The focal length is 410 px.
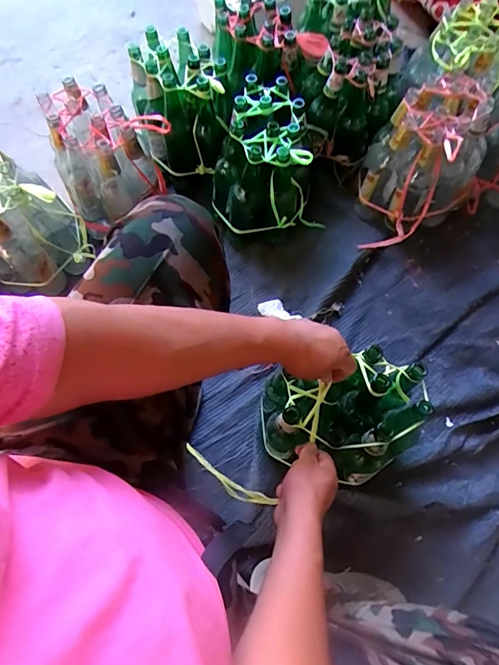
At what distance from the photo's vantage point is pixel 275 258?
1.00 metres

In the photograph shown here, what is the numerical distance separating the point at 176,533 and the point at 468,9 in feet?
3.96

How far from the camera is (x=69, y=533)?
0.27 metres

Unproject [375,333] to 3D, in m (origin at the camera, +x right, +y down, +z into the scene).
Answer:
(0.283, 0.002, 0.921)

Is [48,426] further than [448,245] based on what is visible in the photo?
No

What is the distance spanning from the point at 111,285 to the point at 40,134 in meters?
1.04

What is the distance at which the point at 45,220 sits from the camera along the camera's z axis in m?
0.91

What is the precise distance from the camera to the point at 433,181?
0.84 meters

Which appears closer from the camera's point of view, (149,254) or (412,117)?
(149,254)

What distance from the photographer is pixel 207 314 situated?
442 millimetres

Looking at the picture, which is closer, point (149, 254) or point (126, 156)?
point (149, 254)

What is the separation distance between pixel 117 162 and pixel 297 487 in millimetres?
736

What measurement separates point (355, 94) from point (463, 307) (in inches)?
20.05

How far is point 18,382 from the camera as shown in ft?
0.94

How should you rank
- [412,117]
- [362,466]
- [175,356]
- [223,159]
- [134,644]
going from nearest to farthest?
[134,644] < [175,356] < [362,466] < [412,117] < [223,159]

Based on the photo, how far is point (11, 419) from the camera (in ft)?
1.01

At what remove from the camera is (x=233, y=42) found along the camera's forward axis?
3.152ft

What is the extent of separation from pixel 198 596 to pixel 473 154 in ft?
3.17

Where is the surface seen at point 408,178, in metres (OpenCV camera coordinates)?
(0.326, -0.316, 0.839)

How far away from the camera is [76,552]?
25.8cm

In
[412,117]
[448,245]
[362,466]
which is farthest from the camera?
[448,245]

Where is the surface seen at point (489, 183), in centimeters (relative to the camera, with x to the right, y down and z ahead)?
(55.7, -34.5, 95.0)

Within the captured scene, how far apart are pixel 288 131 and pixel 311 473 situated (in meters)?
0.65
